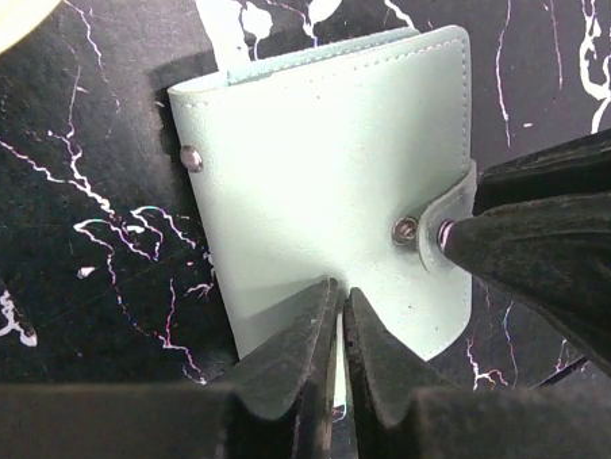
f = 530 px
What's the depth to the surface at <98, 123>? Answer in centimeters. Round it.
Around 12 centimeters.
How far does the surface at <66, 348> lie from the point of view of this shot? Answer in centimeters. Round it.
Roughly 14 centimeters from the viewpoint.
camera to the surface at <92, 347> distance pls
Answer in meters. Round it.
Its depth is about 0.14 meters.
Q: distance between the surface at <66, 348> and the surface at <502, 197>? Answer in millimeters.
About 119 millimeters.
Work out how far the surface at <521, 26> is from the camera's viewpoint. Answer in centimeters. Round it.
17 centimeters from the camera.
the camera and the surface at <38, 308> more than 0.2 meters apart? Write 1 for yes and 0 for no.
0
